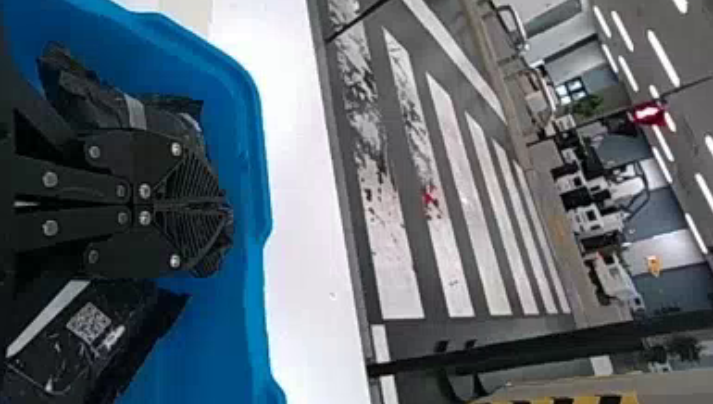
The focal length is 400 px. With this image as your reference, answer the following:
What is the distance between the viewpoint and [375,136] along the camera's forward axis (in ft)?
7.896

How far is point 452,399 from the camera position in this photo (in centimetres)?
209.6

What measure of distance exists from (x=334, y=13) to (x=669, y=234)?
624.5cm

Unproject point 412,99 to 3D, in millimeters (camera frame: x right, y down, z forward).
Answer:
(431, -799, 3134)

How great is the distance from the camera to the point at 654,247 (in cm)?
617.1

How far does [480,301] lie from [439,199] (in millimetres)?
776

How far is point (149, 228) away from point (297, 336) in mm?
217

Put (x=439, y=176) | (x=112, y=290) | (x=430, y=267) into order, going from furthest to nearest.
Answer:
1. (x=439, y=176)
2. (x=430, y=267)
3. (x=112, y=290)

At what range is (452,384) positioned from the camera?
2.107 metres

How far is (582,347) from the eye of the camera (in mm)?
1192

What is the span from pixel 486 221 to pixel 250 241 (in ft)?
11.723

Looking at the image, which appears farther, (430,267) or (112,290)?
(430,267)

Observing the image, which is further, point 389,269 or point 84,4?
point 389,269

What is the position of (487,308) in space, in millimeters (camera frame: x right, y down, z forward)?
(950, 772, 2917)

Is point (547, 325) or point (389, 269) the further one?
point (547, 325)

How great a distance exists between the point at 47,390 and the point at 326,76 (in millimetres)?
2159

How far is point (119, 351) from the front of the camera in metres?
0.184

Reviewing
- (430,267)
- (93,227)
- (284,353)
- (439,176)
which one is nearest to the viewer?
(93,227)

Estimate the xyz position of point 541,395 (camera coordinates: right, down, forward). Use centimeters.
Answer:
(92.8, 97.2, 201.4)

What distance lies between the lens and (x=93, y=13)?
20.5cm

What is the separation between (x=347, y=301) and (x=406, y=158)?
91.32 inches

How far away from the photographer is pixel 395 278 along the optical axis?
2040mm

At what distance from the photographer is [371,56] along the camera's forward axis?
2.766m
